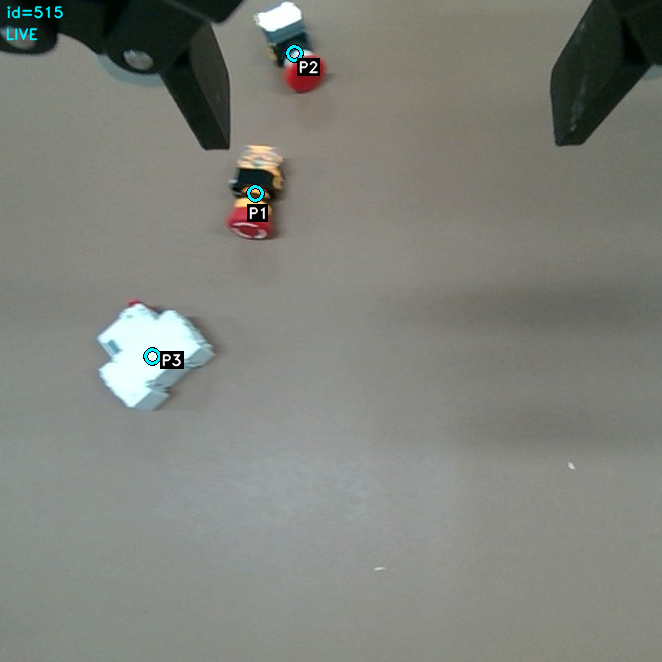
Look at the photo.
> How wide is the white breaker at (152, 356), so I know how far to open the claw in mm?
For the white breaker at (152, 356), the width is 82 millimeters.
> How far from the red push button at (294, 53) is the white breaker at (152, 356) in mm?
Taking depth into account, the white breaker at (152, 356) and the red push button at (294, 53) are 300 millimeters apart.
